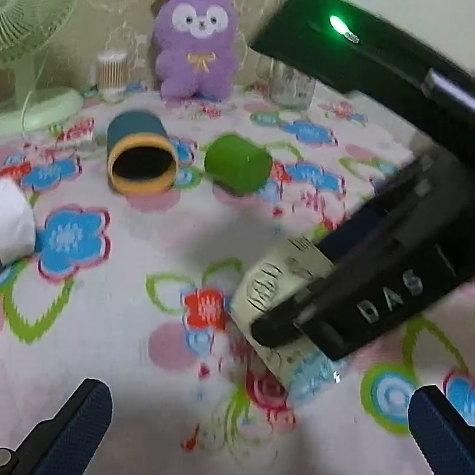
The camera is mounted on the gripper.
| depth at the green cup at column 236, row 163 | 31.1 cm |
| the green cup at column 236, row 163 width estimate | 6.3 cm |
